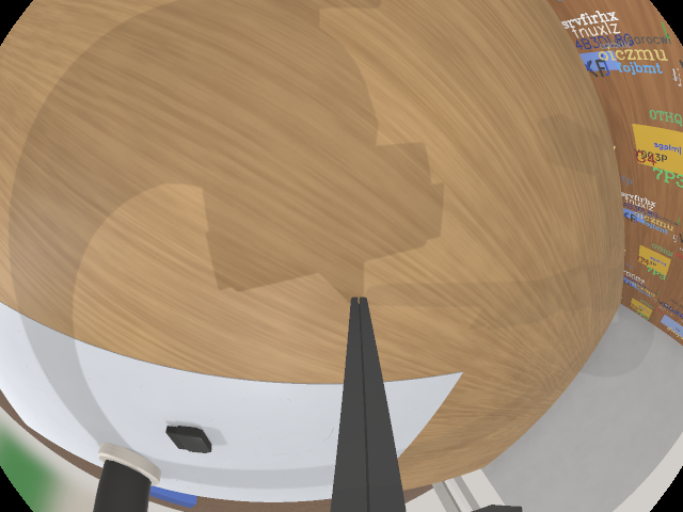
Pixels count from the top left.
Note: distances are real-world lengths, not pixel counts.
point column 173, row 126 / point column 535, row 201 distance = 9.5 in
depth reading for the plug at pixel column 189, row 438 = 5.6 in
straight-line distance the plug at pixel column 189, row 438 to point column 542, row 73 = 16.5 in
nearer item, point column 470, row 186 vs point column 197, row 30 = Point column 197, row 30
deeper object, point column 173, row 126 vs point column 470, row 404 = Point column 470, row 404
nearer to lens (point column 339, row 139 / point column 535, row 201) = Point column 339, row 139
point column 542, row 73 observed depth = 4.5 in
